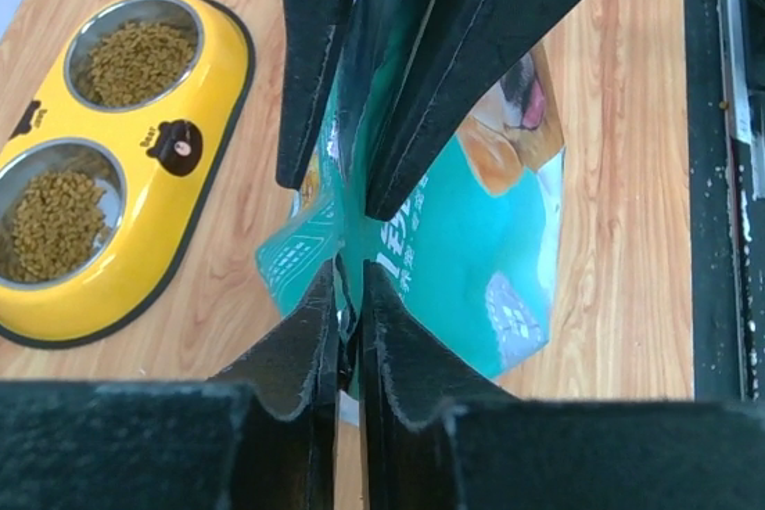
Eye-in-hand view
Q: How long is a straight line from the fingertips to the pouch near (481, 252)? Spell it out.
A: Eight centimetres.
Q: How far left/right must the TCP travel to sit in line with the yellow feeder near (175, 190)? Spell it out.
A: Left sixteen centimetres.
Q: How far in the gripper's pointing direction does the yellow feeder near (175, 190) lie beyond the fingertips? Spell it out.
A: Twenty-five centimetres.
